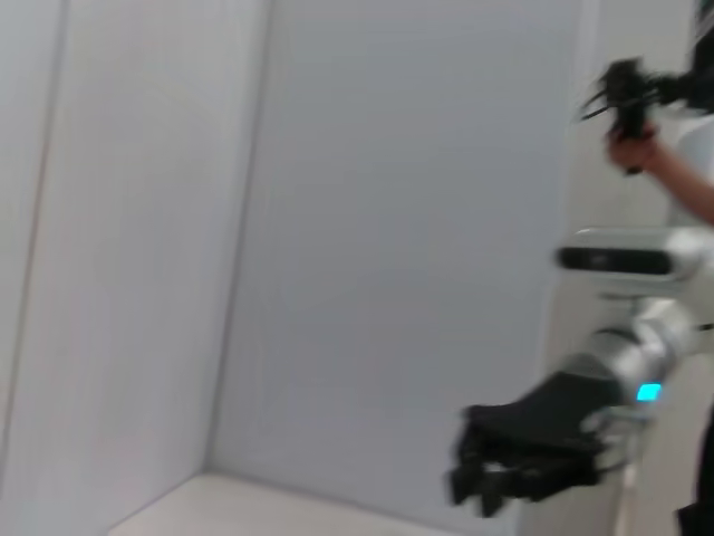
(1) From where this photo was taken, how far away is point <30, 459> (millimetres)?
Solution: 548 mm
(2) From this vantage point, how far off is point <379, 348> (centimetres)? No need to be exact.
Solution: 85 cm
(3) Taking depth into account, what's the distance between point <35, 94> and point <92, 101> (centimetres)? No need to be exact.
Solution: 7 cm
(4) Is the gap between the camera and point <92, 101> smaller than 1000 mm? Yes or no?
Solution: Yes
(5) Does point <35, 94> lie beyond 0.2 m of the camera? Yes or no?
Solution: Yes
